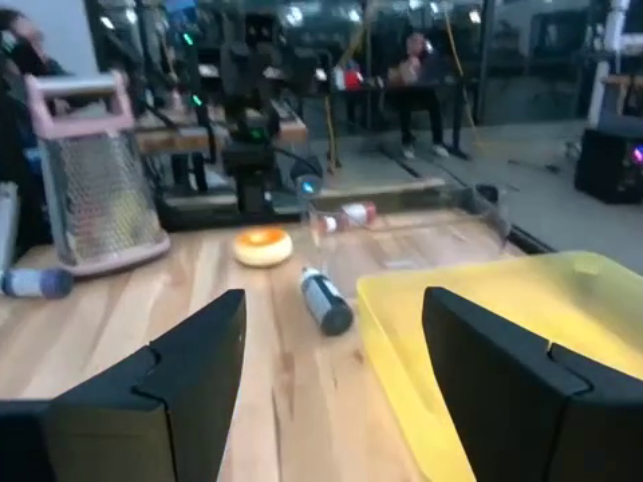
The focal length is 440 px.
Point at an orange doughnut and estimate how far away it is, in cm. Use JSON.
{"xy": [261, 243], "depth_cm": 60.3}
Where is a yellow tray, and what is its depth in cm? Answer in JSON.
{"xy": [568, 295], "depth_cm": 45.0}
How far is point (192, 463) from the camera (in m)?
0.069
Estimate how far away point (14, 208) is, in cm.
65.3
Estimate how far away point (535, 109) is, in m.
4.608
